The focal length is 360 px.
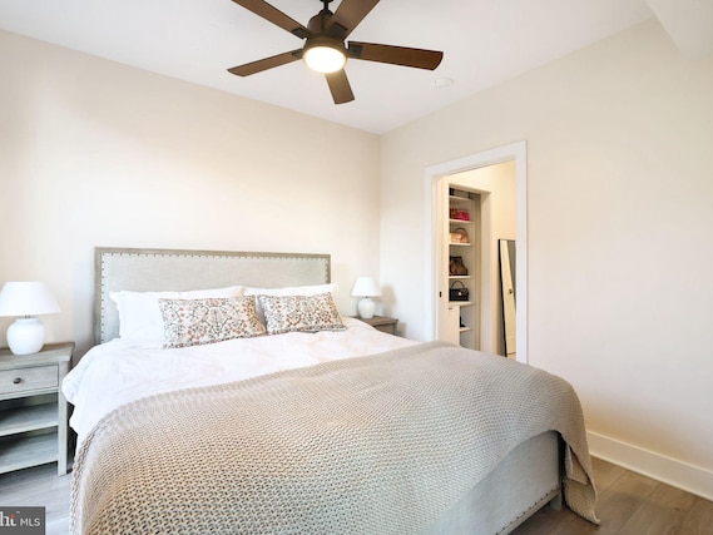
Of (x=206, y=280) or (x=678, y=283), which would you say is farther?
(x=206, y=280)

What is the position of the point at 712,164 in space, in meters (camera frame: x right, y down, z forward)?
(1.98, -0.57, 1.97)

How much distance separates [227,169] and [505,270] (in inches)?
135

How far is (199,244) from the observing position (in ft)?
10.1

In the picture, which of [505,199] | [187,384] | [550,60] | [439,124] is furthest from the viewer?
[505,199]

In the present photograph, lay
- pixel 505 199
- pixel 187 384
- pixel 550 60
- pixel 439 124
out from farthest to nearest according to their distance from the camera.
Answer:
pixel 505 199, pixel 439 124, pixel 550 60, pixel 187 384

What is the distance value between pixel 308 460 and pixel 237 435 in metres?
0.23

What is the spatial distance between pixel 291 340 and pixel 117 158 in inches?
75.4

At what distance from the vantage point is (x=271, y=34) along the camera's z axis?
236 cm

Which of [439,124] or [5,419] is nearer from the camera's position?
[5,419]

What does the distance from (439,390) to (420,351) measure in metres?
0.63

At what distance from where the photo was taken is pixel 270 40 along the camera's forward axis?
7.96ft

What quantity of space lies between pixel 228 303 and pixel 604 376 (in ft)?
8.66

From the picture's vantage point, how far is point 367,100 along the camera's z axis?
331 centimetres

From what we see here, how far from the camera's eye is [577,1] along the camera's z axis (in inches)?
80.2

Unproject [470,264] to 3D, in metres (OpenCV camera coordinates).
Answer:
(1.48, -0.03, 4.62)

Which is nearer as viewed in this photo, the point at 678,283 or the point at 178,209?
the point at 678,283

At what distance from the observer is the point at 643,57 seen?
2.21 m

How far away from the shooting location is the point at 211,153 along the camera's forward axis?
312cm

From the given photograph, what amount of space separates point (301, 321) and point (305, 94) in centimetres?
201

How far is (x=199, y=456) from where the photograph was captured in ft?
3.11

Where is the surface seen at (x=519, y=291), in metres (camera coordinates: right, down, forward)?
(1.31, 0.19, 2.86)

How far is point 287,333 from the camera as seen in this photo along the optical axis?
262 cm
